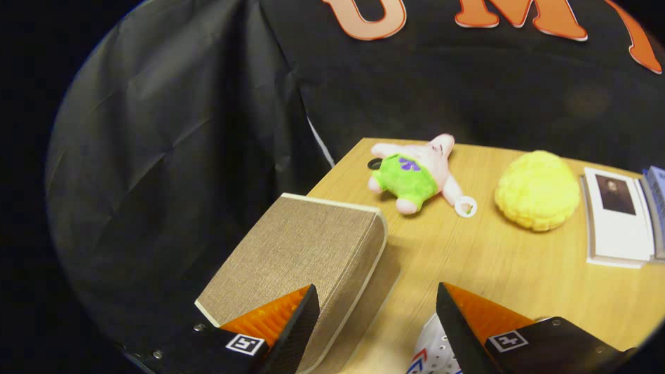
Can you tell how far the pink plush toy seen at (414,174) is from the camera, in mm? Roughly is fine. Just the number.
436

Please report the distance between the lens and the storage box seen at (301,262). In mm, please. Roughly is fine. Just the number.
270

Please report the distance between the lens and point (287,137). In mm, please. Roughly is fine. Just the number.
908

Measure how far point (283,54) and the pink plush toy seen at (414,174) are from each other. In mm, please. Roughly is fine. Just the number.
825

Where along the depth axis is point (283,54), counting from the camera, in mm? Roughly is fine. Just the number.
817

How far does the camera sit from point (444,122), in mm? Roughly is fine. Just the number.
647

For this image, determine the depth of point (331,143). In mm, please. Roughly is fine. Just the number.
1044

